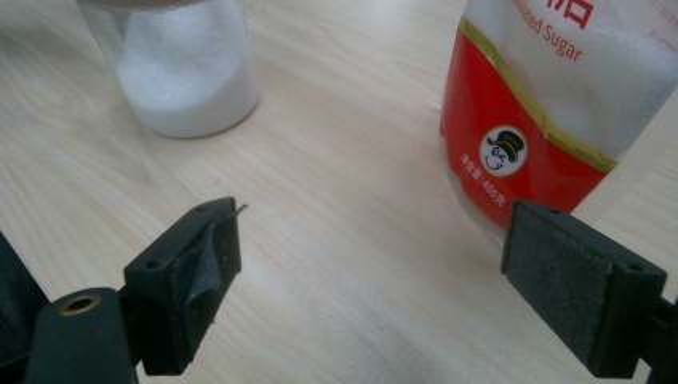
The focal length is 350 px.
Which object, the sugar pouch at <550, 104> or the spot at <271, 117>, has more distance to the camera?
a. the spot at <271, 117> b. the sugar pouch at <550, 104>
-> a
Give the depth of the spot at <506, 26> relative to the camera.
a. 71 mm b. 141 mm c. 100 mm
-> b
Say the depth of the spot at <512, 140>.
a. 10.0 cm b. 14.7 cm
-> b
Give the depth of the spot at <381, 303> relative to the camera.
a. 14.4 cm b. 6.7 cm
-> a
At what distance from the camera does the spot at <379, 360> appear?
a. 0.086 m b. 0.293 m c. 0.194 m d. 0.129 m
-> d
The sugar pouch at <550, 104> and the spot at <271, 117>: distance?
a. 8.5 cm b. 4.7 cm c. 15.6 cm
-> c
